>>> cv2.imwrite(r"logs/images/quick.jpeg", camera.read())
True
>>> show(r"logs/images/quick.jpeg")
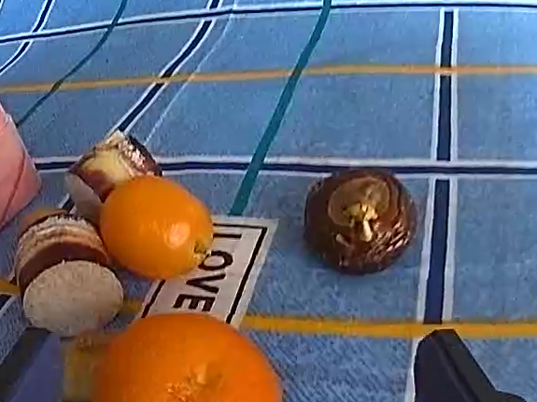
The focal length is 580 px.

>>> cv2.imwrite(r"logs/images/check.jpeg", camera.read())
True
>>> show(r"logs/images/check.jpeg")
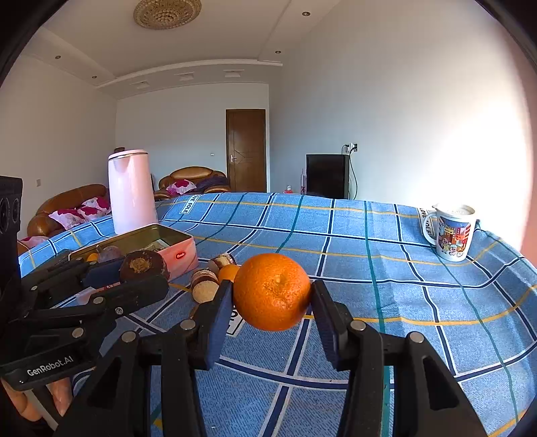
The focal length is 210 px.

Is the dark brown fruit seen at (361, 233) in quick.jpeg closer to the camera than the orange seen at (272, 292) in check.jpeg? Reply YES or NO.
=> NO
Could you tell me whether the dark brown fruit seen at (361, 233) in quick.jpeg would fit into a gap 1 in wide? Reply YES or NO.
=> NO
